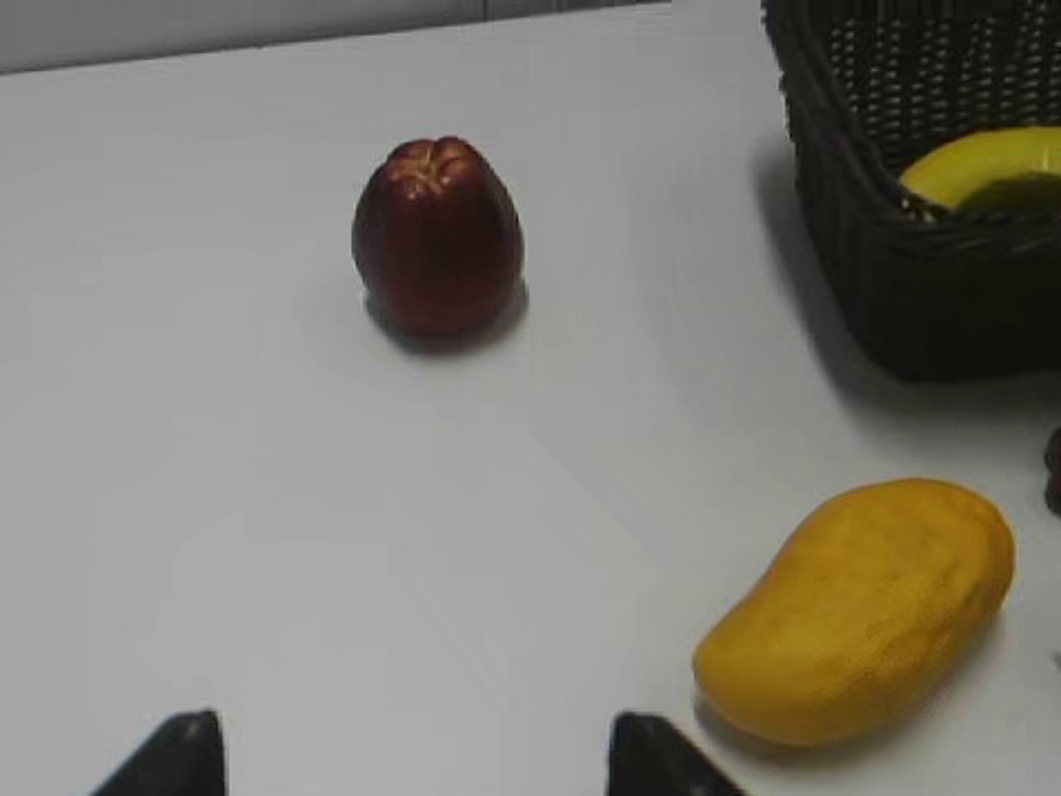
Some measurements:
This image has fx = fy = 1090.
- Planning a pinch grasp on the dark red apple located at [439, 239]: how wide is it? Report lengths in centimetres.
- About 7.2 cm
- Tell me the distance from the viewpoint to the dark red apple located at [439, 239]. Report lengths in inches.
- About 17.6 in
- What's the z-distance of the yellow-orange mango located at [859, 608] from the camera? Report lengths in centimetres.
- About 34.6 cm
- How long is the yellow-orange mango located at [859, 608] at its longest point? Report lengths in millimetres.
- About 110 mm
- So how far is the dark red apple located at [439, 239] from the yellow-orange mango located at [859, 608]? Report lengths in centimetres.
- About 21.6 cm
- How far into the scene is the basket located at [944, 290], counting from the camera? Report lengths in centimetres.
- About 40.2 cm
